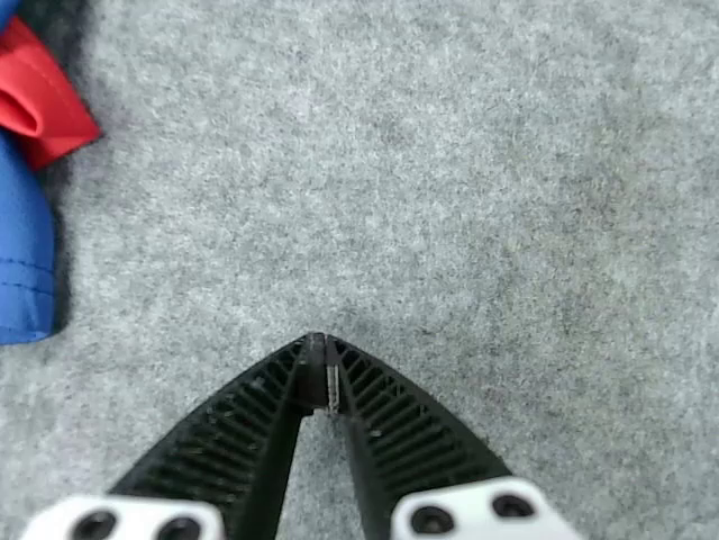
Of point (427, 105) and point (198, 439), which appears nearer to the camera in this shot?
point (198, 439)

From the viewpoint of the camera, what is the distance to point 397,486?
3.20 inches

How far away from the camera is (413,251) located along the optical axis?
5.71 inches

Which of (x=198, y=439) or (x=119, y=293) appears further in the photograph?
(x=119, y=293)

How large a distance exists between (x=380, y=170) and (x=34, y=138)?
0.092m

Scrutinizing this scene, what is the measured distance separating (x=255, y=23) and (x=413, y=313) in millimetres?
96

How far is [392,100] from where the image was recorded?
0.150 m

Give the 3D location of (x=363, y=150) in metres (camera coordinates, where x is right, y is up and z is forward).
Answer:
(0.005, 0.033, 0.148)

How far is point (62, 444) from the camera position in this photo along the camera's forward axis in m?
0.135

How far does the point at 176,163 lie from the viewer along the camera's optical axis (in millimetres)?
145

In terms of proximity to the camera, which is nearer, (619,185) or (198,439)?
(198,439)

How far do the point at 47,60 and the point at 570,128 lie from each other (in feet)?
0.473

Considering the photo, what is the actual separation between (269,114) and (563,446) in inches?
4.87

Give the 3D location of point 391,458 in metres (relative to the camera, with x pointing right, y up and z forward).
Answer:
(0.008, -0.033, 0.087)

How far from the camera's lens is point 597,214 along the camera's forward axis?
0.148 m

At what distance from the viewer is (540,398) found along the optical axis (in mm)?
142

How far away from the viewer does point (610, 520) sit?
0.454ft

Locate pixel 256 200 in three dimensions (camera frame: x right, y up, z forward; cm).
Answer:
(-2.5, 1.8, 14.5)

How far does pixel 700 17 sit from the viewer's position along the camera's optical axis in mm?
156

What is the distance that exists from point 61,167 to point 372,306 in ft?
0.312

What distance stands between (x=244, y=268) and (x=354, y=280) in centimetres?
3.1
